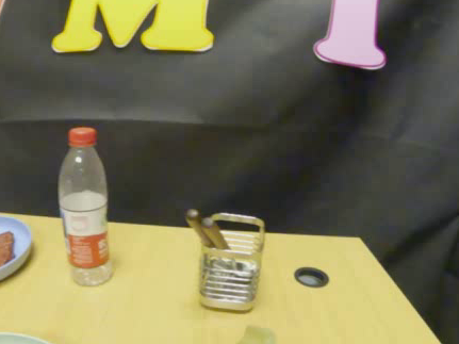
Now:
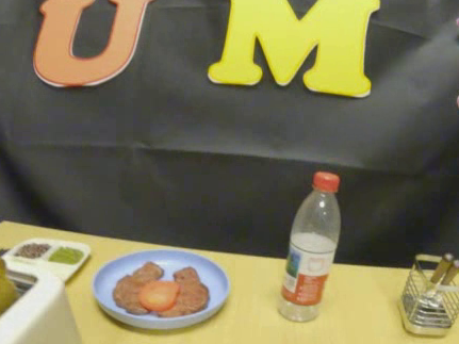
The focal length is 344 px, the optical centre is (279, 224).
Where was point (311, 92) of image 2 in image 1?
[151, 51]
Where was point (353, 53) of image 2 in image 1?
[194, 8]
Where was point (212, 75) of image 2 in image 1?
[56, 45]
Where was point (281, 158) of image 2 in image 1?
[118, 119]
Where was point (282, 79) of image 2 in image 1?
[120, 41]
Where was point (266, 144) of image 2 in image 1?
[100, 107]
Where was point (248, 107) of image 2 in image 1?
[90, 72]
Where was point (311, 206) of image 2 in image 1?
[68, 162]
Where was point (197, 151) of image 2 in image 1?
[40, 121]
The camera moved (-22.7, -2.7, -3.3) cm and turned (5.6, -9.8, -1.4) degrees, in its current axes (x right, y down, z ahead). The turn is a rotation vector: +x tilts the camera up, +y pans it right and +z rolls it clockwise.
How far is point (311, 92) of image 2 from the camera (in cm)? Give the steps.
In image 1: (151, 51)
Lens distortion: too large to triangulate
Depth ≈ 68.2 cm
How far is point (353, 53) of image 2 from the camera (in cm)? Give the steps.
In image 1: (194, 8)
Lens distortion: too large to triangulate
Depth ≈ 65.5 cm
